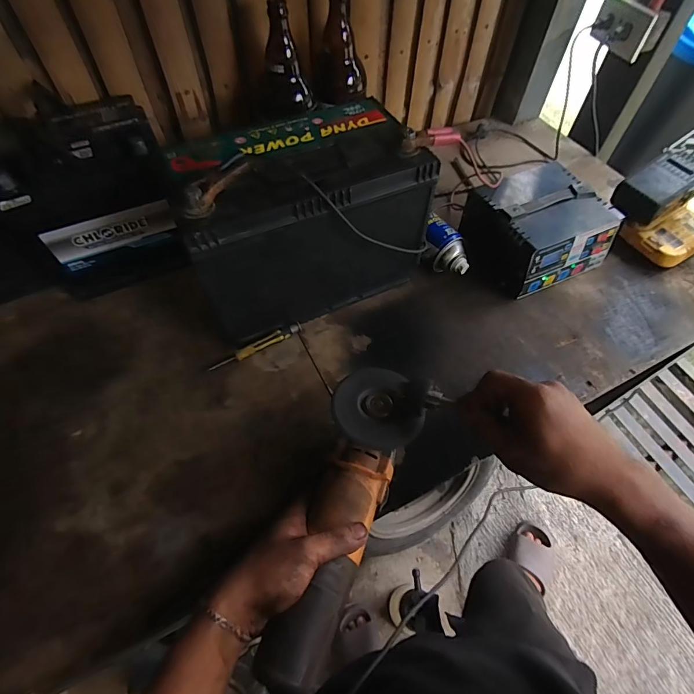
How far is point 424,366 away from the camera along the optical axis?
546 millimetres

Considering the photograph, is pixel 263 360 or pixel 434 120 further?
pixel 434 120

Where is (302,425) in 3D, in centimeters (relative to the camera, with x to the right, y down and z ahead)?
(-5.5, 9.7, 48.9)

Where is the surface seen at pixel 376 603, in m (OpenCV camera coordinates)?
(0.089, 0.784, 1.207)

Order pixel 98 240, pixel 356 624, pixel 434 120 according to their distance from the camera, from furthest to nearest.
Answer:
pixel 356 624
pixel 434 120
pixel 98 240

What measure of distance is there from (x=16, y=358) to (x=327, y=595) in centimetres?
51.5

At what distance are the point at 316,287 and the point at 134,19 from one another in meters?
0.436

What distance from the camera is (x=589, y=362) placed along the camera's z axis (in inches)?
21.60

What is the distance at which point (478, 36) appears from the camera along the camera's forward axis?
76.6cm

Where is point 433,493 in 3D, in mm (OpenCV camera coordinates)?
(273, 462, 1245)

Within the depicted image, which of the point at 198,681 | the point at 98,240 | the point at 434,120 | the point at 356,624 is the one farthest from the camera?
the point at 356,624

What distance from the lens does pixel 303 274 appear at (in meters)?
0.515

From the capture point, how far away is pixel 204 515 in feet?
1.427

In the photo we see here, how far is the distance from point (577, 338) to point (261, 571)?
0.511 m

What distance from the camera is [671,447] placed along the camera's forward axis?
1.288m

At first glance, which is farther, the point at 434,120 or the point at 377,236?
the point at 434,120

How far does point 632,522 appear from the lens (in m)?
0.288

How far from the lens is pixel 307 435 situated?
47.9cm

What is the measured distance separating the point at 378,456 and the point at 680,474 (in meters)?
1.360

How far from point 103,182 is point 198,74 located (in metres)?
0.235

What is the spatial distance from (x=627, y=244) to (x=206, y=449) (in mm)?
717

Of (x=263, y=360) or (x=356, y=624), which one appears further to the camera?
(x=356, y=624)

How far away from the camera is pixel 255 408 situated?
0.506m
